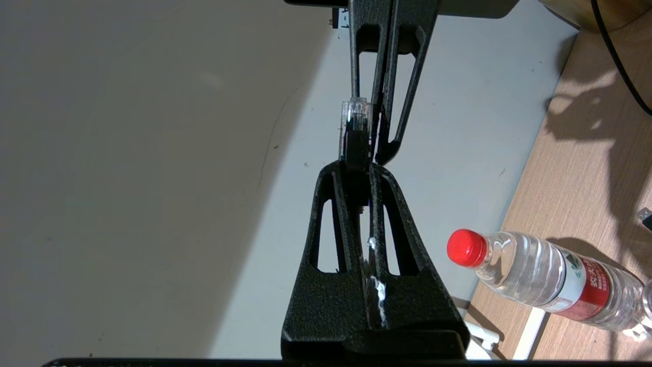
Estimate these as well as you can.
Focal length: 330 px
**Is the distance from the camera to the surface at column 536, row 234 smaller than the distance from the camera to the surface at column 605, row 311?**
No.

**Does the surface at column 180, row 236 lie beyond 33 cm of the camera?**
Yes.

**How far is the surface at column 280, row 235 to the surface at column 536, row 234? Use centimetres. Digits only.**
36.4

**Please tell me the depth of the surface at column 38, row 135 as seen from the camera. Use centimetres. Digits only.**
40.0

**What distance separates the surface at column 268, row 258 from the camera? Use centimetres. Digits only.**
47.2

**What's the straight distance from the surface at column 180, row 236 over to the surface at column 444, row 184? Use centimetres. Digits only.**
39.4

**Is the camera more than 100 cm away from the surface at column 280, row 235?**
No.

